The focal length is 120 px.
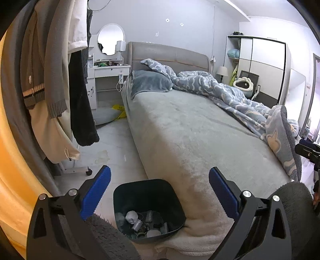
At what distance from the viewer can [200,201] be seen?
264mm

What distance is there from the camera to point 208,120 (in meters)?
0.61

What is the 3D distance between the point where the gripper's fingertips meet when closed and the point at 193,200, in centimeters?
23.8

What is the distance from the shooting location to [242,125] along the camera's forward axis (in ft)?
2.00

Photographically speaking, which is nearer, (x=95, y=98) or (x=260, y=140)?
(x=260, y=140)

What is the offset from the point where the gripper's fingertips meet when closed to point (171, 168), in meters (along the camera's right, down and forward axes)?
(0.042, 0.089, 0.282)

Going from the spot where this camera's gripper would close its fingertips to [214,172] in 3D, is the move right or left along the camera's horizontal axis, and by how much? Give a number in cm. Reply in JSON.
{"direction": "right", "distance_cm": 5.0}

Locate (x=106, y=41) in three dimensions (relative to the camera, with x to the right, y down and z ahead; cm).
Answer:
(-79.2, -137.6, 133.9)

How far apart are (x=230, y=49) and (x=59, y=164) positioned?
3.55 meters

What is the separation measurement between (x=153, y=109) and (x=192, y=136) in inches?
13.14

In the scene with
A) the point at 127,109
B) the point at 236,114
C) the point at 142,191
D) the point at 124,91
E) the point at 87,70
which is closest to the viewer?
the point at 142,191

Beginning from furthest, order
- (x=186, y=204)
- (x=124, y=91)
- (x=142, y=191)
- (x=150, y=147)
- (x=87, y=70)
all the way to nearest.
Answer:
(x=124, y=91) > (x=87, y=70) > (x=150, y=147) > (x=142, y=191) > (x=186, y=204)

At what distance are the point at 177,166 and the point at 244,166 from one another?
0.729 ft

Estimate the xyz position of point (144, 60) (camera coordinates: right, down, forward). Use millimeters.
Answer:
(-186, -949, 1413)

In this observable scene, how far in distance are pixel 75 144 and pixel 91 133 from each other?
23.50 inches

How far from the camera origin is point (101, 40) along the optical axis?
1.30m

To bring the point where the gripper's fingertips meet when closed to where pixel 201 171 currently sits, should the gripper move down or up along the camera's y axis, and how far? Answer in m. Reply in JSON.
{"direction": "down", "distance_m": 0.073}

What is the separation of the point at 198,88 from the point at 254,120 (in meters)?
0.71

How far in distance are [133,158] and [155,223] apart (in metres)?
0.55

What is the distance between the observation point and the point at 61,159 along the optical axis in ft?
1.47

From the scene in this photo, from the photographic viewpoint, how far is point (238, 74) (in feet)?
6.57

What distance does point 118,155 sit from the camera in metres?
0.95

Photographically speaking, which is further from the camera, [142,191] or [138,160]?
[138,160]

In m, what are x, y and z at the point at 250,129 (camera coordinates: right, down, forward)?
(0.521, -0.016, 0.560)

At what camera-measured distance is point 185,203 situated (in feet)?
1.06

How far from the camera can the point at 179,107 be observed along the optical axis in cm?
73.2
